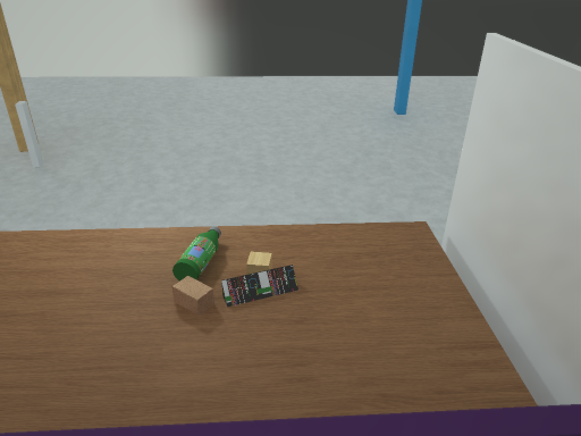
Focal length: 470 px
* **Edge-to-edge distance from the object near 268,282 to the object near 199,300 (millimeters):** 22
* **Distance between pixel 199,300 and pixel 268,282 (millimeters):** 154
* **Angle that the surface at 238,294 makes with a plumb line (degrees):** 43
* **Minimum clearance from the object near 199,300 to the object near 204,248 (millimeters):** 19
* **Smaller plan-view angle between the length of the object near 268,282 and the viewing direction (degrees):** 68
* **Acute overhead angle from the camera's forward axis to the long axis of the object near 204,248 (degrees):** 14
